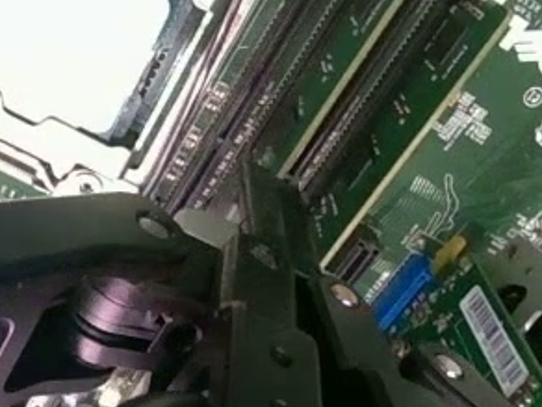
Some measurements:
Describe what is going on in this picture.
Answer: A dark gripper is held in front of a green circuit board, covering much of the lower part of the view. Long slots run diagonally across the board, with a bright metallic part at the upper left. A smaller board with a barcode label and some coloured connectors is at the lower right.
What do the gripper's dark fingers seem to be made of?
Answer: They look like dark metal or hard plastic.
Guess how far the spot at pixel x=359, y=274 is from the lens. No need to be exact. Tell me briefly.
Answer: Roughly 202 mm from the viewpoint.
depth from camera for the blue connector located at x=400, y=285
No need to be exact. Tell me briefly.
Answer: Looks like 209 mm.
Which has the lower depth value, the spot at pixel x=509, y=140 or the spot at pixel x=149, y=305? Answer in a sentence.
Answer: The nearer one is the spot at pixel x=149, y=305.
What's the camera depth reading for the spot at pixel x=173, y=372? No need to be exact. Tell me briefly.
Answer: Roughly 116 mm.
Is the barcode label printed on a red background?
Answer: No, its background is white.
